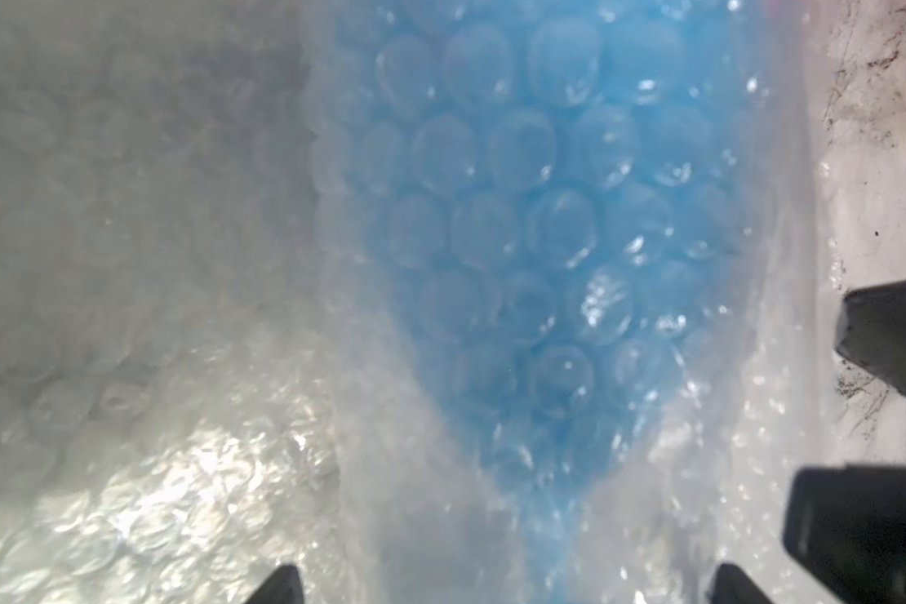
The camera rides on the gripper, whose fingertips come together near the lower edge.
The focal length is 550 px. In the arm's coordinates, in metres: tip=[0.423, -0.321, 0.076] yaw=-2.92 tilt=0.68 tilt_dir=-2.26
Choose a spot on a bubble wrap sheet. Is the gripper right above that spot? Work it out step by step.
Bubble wrap sheet: at (13, 437)
Where the gripper would land: (373, 466)
Offset right in the image ≈ -0.073 m
Offset up in the image ≈ 0.022 m
Image right, in the arm's axes = (cos(yaw), sin(yaw)) = (cos(-2.92), sin(-2.92)) = (-0.976, -0.220)
Image up, in the arm's axes = (-sin(yaw), cos(yaw)) = (0.220, -0.976)
Move = offset right × image right + offset up × image up = -0.073 × (-0.976, -0.220) + 0.022 × (0.220, -0.976) = (0.076, -0.005) m
Goal = tip + move = (0.423, -0.321) + (0.076, -0.005) = (0.499, -0.326) m
Length of the move = √(0.076² + (-0.005)²) = 0.076 m
Lined up (within 0.02 m)? 0.076 ≥ 0.02, so no
